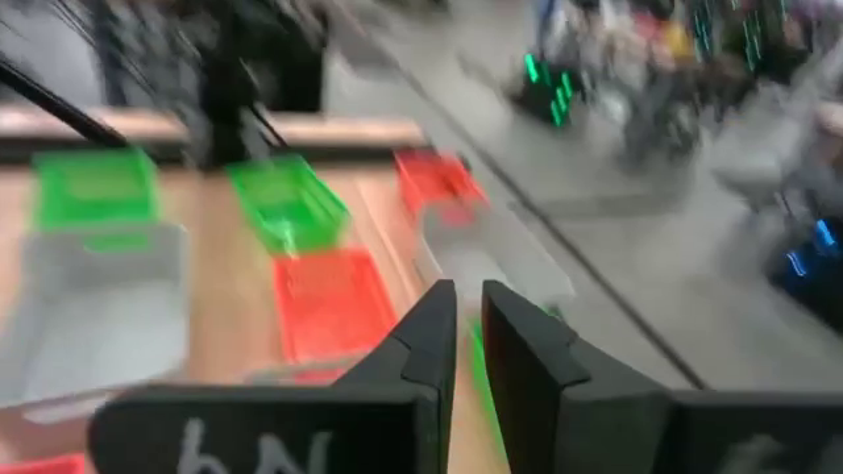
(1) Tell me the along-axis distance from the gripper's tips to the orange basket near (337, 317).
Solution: Around 32.8 cm forward.
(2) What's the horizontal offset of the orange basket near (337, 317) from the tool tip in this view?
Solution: 10.8 cm to the left, roughly.
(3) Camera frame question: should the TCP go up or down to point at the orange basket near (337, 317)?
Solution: In the picture, down.
